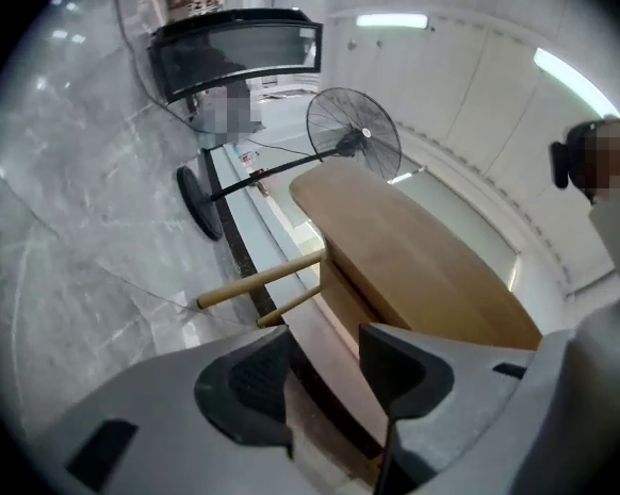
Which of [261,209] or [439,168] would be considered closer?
[261,209]

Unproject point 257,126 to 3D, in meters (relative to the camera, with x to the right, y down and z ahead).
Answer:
(-0.844, -1.873, 2.100)

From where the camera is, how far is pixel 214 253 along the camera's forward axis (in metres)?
0.675

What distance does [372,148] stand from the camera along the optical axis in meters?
0.968

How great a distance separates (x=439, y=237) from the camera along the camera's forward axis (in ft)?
0.449

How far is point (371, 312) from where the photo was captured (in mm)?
321

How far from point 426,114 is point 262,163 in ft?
8.074

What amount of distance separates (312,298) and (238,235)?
0.675 m

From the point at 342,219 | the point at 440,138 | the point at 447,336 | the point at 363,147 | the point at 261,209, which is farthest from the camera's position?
the point at 440,138

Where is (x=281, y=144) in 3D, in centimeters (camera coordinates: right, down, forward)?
(-44.8, -156.9, 219.5)

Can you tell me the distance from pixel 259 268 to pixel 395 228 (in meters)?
0.892

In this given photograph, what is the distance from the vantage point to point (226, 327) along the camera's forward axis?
0.416 metres

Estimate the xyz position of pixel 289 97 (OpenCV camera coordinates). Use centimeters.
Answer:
(-60.8, -389.7, 326.8)

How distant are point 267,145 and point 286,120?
2.081 feet

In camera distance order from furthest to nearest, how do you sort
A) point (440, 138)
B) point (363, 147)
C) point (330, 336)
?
point (440, 138), point (363, 147), point (330, 336)

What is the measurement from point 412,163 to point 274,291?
2468 millimetres

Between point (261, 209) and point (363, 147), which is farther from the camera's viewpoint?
point (261, 209)

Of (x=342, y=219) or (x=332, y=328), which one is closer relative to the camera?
(x=342, y=219)

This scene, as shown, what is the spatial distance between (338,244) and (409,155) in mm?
2653

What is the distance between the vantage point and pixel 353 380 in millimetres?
619

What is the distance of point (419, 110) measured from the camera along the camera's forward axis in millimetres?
1629

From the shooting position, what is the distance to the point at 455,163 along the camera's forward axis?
1502 mm

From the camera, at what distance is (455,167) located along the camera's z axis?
5.011 ft
